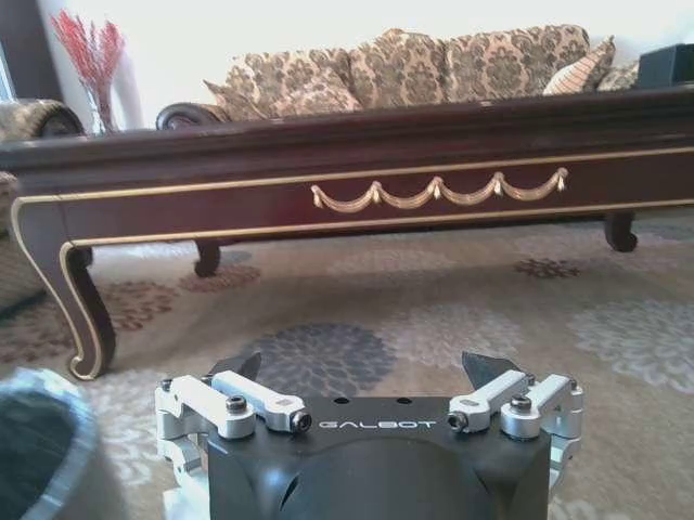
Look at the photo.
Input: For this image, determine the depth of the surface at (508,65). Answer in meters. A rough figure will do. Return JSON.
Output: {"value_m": 2.2}
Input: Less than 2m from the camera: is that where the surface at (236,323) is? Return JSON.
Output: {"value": true}
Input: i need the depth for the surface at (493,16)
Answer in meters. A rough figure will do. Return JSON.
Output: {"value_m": 2.5}
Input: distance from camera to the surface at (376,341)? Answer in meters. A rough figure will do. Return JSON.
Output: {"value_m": 1.0}
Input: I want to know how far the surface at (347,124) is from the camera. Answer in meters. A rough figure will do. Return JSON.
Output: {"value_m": 0.7}
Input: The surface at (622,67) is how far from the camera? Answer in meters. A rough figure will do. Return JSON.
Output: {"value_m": 1.8}
